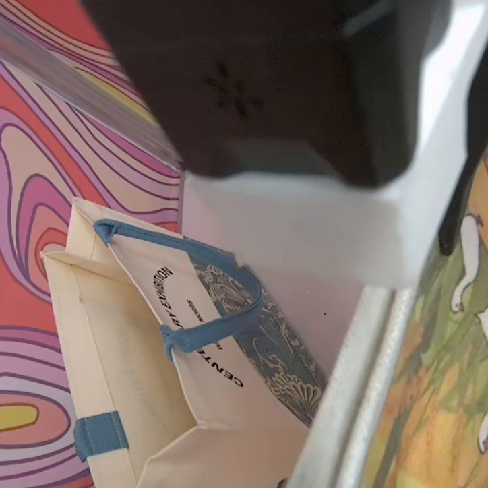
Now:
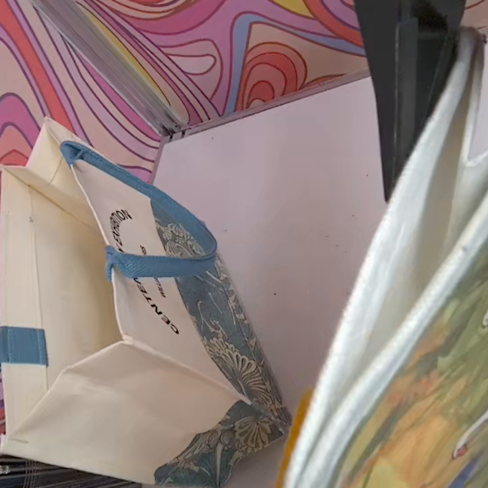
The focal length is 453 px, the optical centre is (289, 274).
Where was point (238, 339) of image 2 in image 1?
[298, 367]
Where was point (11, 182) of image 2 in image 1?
[54, 265]
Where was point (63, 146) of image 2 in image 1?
[97, 226]
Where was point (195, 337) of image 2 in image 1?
[258, 382]
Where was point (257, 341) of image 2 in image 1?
[317, 365]
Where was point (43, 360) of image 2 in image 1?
[123, 443]
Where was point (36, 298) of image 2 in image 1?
[103, 381]
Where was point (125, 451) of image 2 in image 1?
out of view
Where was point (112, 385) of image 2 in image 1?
[194, 461]
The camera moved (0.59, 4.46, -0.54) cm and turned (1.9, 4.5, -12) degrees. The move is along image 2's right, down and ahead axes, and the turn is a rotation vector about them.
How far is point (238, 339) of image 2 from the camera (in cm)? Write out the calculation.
Same point in image 1: (298, 367)
Lens distortion: small, but non-square pixels can throw off triangulation
Depth by eye ≈ 52.9 cm
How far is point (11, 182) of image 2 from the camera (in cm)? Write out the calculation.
Same point in image 1: (54, 265)
Lens distortion: small, but non-square pixels can throw off triangulation
Depth by eye ≈ 49.1 cm
